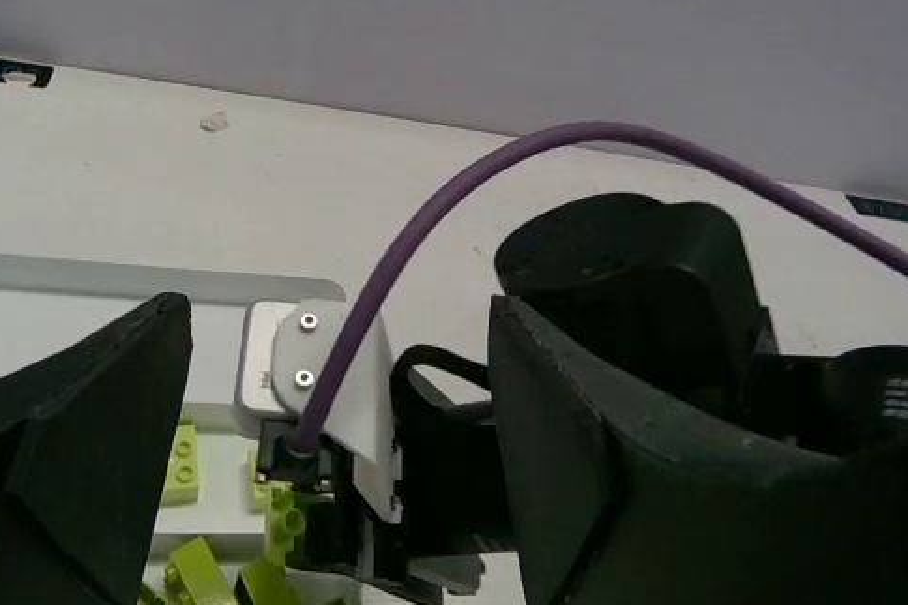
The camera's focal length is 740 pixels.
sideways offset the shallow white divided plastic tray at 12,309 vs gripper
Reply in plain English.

The left/right displacement of the shallow white divided plastic tray at 12,309 relative to the tool tip is 9 in to the left.

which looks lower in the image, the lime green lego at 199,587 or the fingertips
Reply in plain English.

In the image, the lime green lego at 199,587 appears lower than the fingertips.

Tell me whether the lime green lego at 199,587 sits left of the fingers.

Yes

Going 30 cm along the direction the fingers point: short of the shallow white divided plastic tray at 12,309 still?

No

